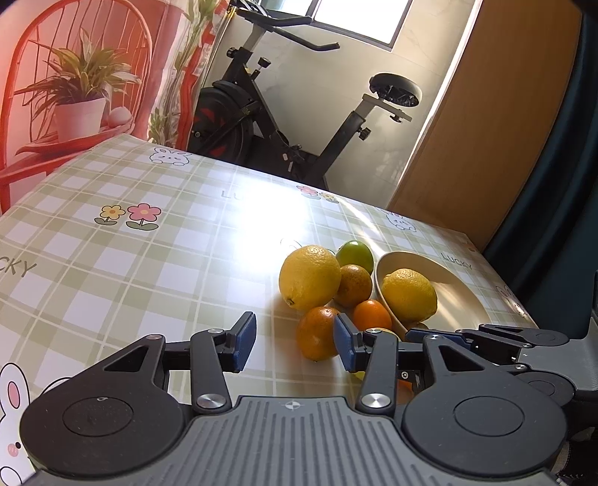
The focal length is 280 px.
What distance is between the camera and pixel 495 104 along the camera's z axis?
19.23 inches

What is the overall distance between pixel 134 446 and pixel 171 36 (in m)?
0.86

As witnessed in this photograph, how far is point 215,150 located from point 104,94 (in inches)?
29.87

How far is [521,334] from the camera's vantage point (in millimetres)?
153

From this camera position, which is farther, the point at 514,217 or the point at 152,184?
the point at 514,217

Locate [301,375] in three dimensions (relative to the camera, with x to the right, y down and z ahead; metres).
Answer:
(0.006, 0.094, 0.199)

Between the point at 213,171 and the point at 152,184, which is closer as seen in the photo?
the point at 152,184

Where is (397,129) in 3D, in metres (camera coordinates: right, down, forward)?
(0.502, -0.597, 1.196)

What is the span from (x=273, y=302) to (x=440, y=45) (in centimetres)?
133.8

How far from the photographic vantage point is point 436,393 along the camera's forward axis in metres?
0.06

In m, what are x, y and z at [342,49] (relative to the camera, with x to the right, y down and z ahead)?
(0.227, -0.940, 1.037)

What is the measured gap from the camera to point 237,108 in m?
1.05

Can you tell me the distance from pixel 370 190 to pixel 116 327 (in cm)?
143.4

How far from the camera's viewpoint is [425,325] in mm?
290

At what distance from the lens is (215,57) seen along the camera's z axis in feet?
3.96

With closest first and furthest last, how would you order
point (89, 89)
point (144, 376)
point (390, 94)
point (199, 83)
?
point (144, 376) < point (89, 89) < point (390, 94) < point (199, 83)

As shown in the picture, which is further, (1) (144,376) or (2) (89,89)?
(2) (89,89)

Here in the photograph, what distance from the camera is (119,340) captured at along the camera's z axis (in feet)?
0.54

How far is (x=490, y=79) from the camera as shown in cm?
46.4

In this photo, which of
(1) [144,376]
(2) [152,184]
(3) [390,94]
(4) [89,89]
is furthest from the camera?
(3) [390,94]

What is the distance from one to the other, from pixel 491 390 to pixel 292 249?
0.28m

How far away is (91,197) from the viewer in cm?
27.1

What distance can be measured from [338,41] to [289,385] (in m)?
1.38
